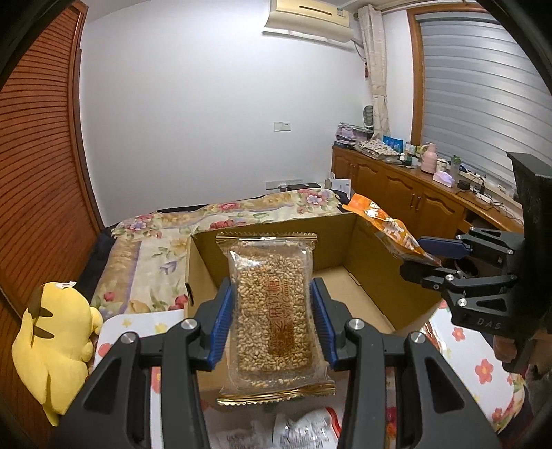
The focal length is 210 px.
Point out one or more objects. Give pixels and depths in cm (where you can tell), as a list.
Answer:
- open cardboard box [373, 276]: 34.6 cm
- clear sesame candy pack [271, 311]
- floral bedspread [166, 238]: 96.8 cm

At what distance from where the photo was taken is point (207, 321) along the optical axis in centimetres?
7.8

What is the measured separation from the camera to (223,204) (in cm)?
128.6

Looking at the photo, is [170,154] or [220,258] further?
[170,154]

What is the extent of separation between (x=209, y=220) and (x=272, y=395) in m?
1.105

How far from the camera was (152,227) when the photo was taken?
40.15 inches

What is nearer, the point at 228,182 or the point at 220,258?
the point at 220,258

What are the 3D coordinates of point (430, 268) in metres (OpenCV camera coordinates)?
(0.126, 0.032, 0.135)

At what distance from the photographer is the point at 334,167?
2.183 meters

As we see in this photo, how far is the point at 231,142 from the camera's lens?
70.47 inches

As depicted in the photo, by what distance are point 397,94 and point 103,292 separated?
8.173 ft

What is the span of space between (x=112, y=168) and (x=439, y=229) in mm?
2674

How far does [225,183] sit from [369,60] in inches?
75.28

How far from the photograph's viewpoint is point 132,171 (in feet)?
5.182

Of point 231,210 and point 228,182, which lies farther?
point 228,182

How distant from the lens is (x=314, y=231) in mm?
366

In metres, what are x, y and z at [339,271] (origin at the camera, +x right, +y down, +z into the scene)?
(0.132, 0.087, 0.412)

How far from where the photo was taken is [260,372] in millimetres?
90
